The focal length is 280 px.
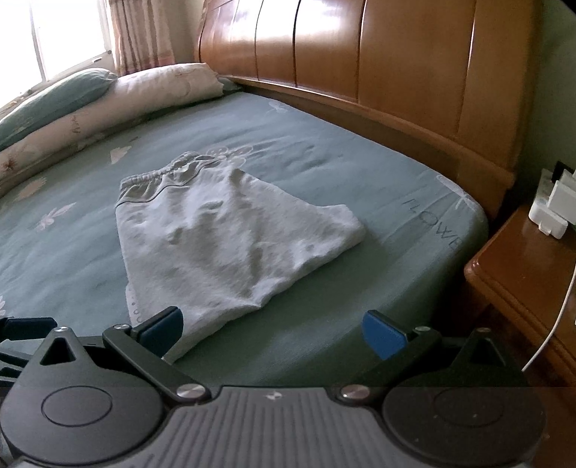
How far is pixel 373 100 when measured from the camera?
51.1 centimetres

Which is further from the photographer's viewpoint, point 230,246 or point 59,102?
point 59,102

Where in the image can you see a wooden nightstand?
(527, 273)

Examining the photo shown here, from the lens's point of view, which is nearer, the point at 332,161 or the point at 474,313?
the point at 474,313

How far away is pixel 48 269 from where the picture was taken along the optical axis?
33.8cm

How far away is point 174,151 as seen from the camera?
606 millimetres

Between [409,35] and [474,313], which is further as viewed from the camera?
[409,35]

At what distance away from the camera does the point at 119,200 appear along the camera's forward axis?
37.5 cm

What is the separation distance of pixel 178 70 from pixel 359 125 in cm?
78.3

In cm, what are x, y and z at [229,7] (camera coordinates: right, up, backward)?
(-24.3, 100.5, -91.9)

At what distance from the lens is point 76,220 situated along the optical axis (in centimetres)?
43.8

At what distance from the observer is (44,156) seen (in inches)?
27.70

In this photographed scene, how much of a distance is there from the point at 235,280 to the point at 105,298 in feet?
0.586

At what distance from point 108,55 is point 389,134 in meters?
2.434

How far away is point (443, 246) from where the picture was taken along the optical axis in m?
0.316

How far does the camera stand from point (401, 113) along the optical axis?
46.4 centimetres

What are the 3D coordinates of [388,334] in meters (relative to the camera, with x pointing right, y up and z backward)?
(0.040, -0.039, -0.101)

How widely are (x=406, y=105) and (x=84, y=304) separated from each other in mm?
605
